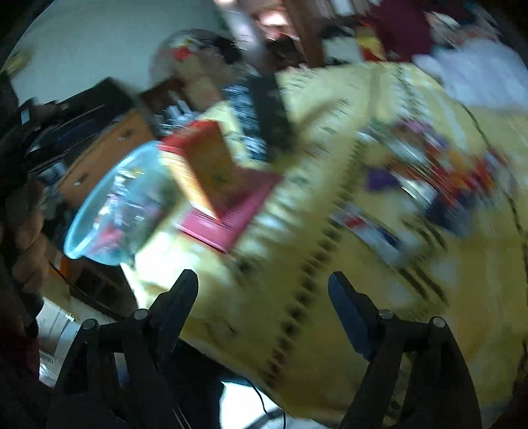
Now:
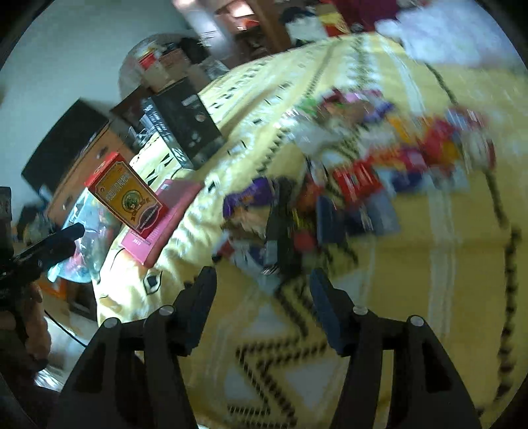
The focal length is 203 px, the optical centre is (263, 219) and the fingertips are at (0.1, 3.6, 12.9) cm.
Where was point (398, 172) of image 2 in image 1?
[465, 191]
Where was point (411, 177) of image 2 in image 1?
[472, 196]
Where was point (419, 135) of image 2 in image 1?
[471, 168]
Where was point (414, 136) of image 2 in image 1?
[468, 168]
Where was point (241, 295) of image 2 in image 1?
[368, 272]
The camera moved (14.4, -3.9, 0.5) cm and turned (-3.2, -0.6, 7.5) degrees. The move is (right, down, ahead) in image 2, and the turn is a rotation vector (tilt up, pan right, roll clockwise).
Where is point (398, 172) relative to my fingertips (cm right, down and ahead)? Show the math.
In image 1: (465, 191)
Lens distortion: too large to triangulate
Depth by eye ≈ 17.8 cm
Right of the camera ≈ 14.4 cm
Down from the camera ≈ -5.0 cm
Offset = (right, down, depth) − fingertips = (14.4, -5.0, 17.8) − (0.1, 3.6, 12.9) = (14.3, -8.6, 4.9) cm
Between the fingers? no
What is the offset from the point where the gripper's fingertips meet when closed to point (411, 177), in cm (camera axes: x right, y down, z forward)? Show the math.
In image 1: (472, 196)
Lens distortion: too large to triangulate
Depth by eye ≈ 16.7 cm
Right of the camera ≈ 15.4 cm
Down from the camera ≈ -4.4 cm
Offset = (right, down, depth) − fingertips = (15.4, -4.4, 16.7) − (0.1, 3.6, 12.9) = (15.3, -8.0, 3.8) cm
Between the fingers? no
